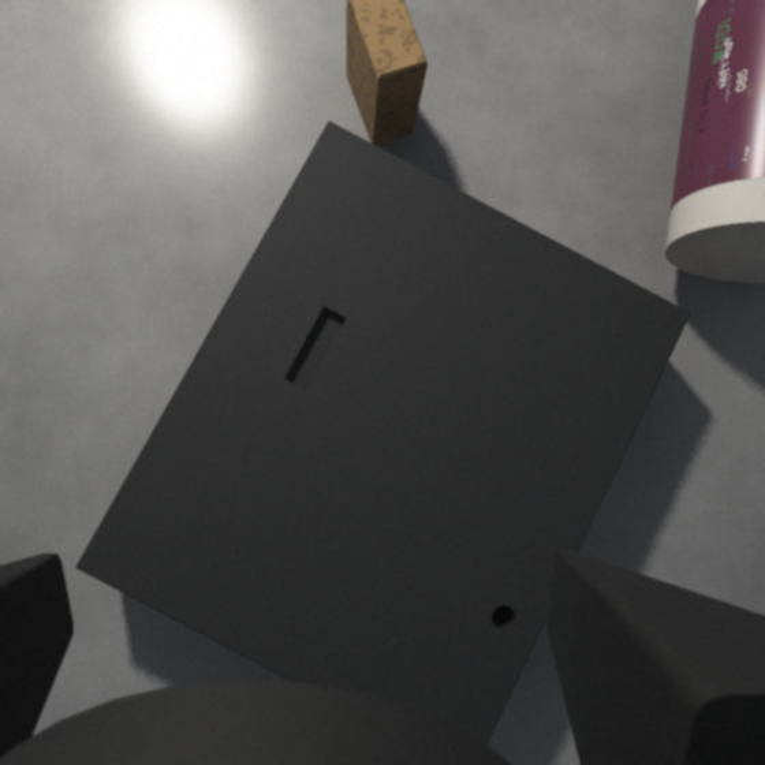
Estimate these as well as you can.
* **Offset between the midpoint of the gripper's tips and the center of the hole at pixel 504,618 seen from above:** 2.6 in
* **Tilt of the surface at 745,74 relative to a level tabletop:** 52°
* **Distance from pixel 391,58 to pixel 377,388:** 4.3 in
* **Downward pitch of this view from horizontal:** 84°
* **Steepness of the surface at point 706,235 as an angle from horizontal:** 90°
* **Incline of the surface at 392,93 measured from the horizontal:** 90°
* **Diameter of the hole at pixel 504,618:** 0.3 in
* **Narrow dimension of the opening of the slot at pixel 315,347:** 0.3 in
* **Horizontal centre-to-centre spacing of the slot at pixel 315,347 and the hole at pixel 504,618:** 4.3 in
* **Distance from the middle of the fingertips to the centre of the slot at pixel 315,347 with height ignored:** 2.3 in
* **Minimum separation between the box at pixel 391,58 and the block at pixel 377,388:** 0.6 in
